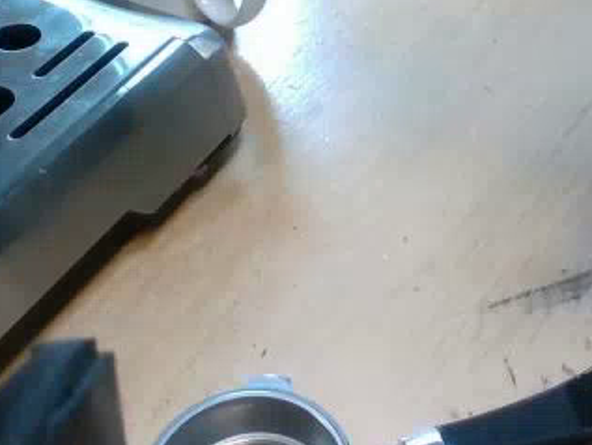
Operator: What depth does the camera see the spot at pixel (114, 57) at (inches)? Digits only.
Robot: 16.8
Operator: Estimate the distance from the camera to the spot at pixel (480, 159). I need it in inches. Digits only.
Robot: 18.5
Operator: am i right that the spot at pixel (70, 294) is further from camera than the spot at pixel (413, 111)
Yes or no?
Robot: no
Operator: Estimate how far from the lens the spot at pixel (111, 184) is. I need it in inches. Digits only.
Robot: 15.7
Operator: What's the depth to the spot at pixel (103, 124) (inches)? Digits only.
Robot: 15.7
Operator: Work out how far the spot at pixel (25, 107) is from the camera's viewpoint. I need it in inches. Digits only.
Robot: 15.9
